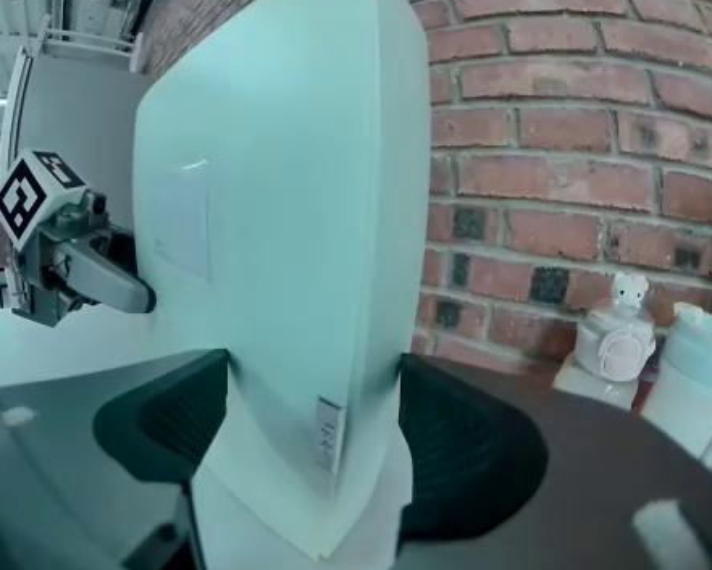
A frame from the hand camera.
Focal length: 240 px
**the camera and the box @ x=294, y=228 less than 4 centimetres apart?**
no

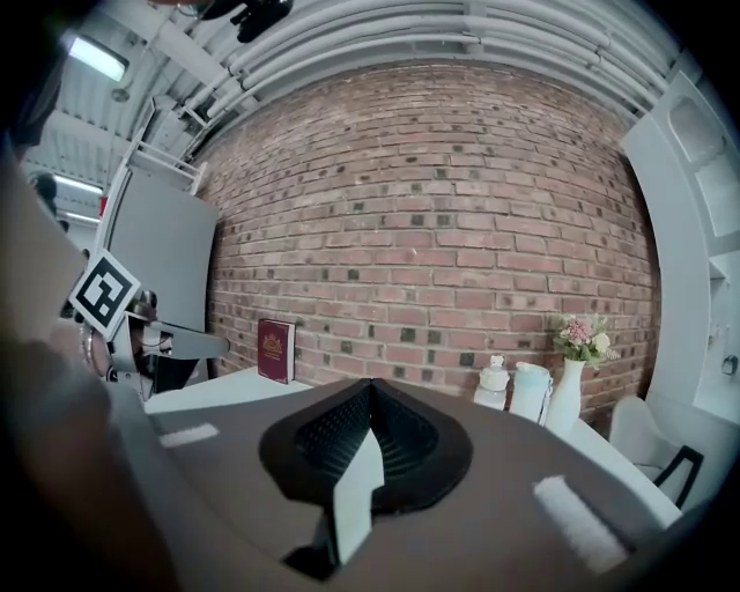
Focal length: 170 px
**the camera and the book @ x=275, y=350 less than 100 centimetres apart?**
yes

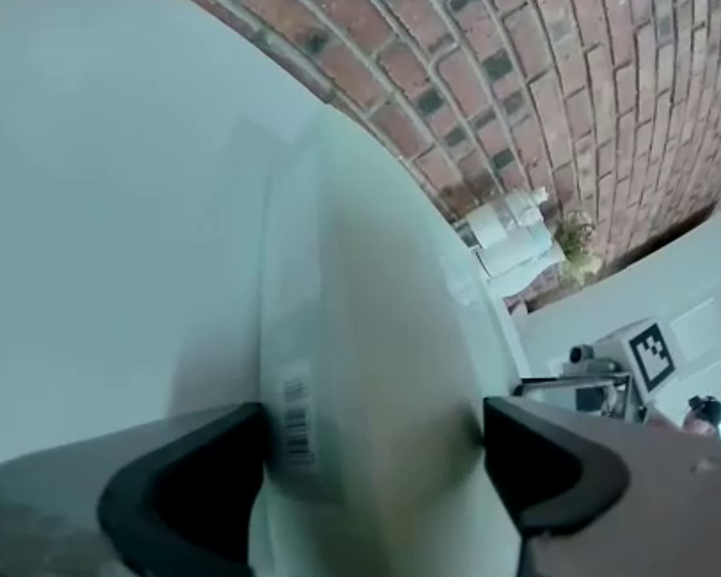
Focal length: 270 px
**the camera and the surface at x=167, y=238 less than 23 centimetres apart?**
yes

